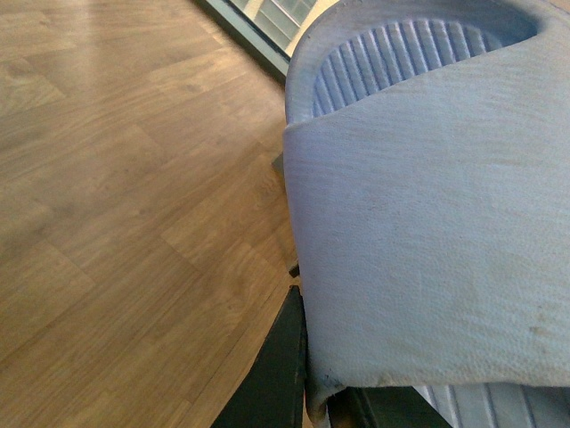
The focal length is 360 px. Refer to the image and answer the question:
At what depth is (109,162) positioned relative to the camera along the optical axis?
27.57 inches

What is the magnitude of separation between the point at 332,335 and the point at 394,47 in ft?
0.349

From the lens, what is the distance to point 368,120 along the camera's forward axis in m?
0.092

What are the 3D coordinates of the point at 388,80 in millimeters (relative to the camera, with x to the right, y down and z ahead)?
(37, -49, 127)

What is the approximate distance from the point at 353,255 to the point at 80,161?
2.396 ft

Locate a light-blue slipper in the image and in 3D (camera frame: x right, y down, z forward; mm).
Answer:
(427, 251), at (28, 7, 71)

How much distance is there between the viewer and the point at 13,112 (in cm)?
66.1

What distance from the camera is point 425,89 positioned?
0.298ft

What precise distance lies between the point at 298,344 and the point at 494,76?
0.081m

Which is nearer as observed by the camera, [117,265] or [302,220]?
[302,220]

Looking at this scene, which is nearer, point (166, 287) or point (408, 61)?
point (408, 61)

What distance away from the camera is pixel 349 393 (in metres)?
0.063

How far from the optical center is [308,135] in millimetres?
97

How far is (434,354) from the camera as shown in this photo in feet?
0.209

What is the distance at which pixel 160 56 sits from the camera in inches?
37.20

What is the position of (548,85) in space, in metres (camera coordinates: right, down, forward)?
(0.063, -0.032, 0.084)

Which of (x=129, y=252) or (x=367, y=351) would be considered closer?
(x=367, y=351)

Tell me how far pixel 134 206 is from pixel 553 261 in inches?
27.37
